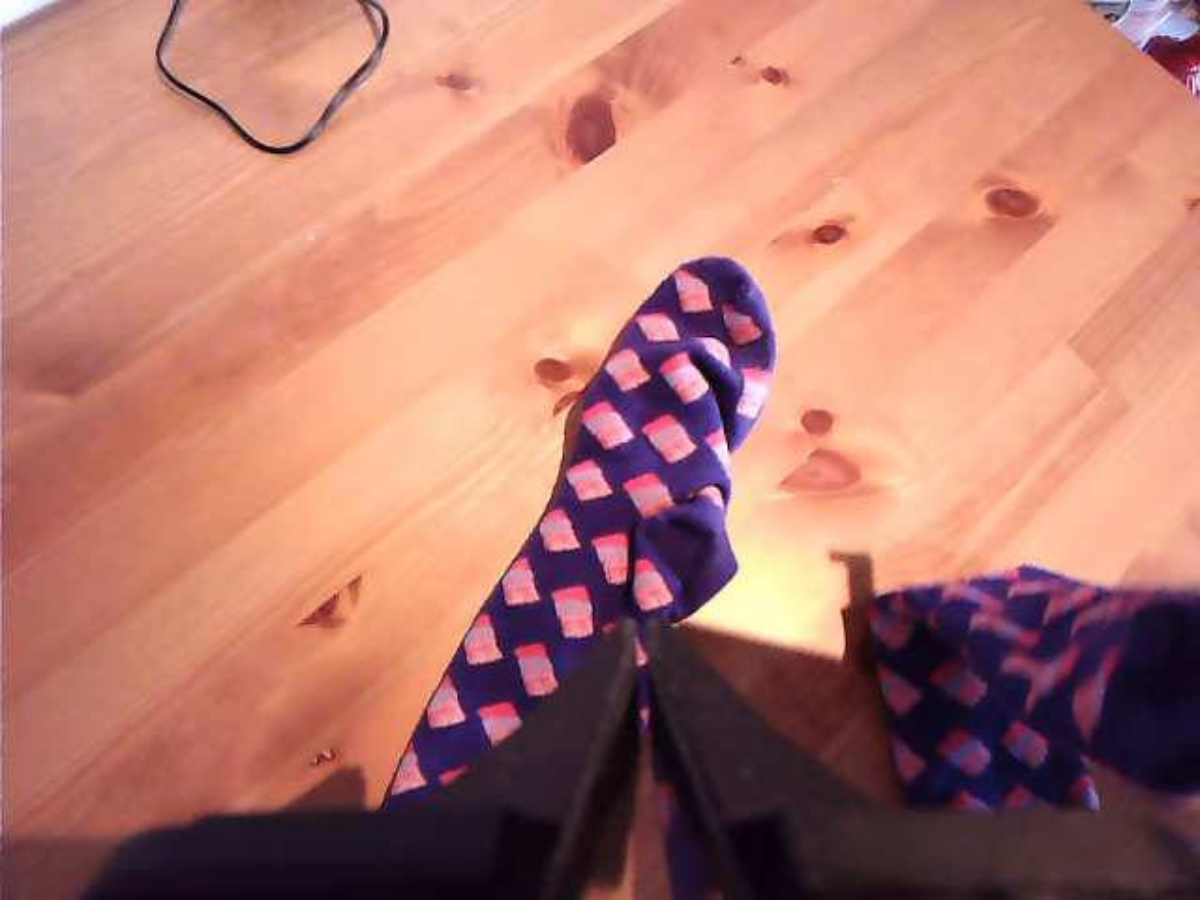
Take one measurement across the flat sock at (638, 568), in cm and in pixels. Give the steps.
Physical span ≈ 7.9 cm
Opposite edges: (539, 520), (706, 602)
Apparent span = sqrt((706 - 539)^2 + (602 - 520)^2) = 186 px
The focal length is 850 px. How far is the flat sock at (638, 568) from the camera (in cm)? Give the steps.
Depth = focal length * physical span / apparent span = 850 * 7.9 / 186 = 36.1 cm
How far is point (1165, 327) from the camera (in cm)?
45.4
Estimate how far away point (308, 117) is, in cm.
42.7
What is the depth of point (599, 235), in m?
0.429
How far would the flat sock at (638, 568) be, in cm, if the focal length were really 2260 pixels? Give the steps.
Depth = focal length * physical span / apparent span = 2260 * 7.9 / 186 = 96.0 cm
